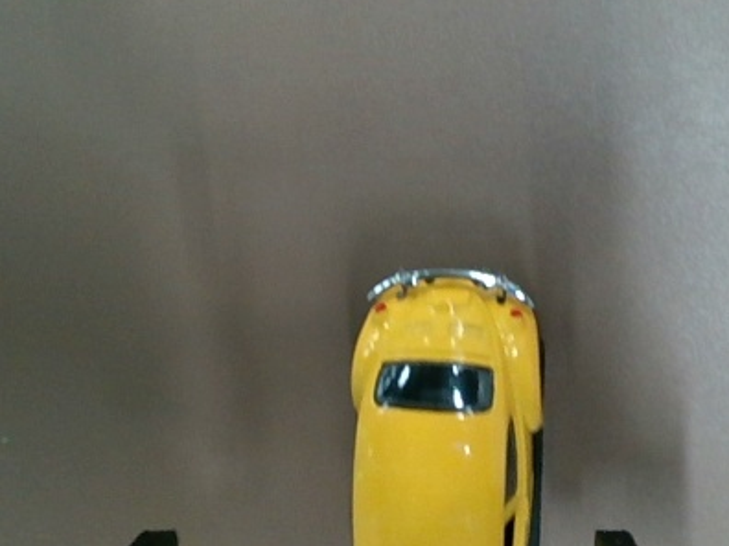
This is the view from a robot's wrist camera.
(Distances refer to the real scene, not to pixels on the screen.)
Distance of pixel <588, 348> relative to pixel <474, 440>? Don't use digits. forty-five millimetres
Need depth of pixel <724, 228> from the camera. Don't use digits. one hundred sixty-two millimetres
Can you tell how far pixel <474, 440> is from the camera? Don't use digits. one hundred forty-nine millimetres
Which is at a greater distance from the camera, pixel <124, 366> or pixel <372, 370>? pixel <124, 366>
